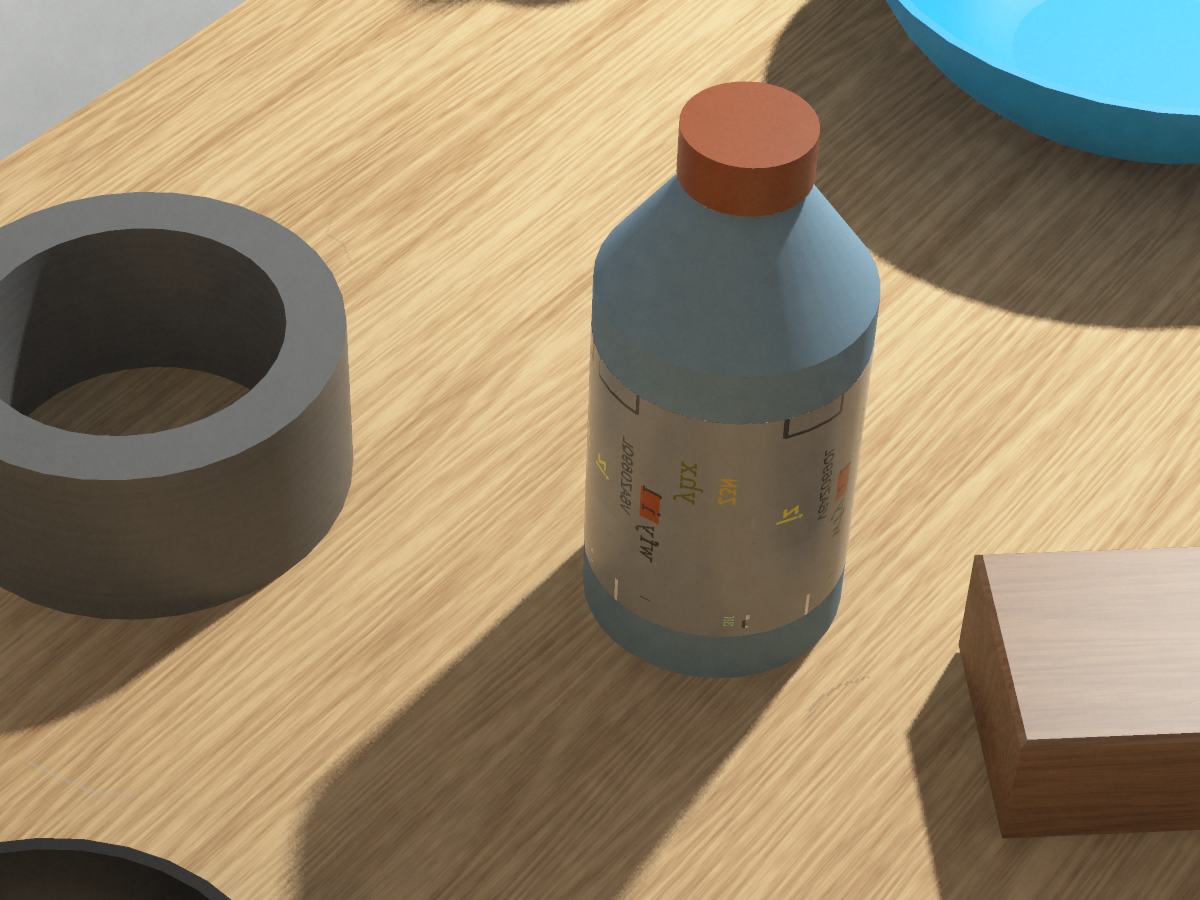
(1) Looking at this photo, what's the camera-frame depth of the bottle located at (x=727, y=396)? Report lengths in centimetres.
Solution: Roughly 59.2 cm.
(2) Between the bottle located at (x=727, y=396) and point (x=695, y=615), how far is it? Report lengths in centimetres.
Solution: Close to 7.1 cm.
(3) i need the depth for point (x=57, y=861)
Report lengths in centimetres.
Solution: I'd estimate 57.7 cm.
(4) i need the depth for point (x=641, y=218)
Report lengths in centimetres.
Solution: Point (x=641, y=218) sits about 60.2 cm away.
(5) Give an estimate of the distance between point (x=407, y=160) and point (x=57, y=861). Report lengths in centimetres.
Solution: Best guess: 28.4 cm.
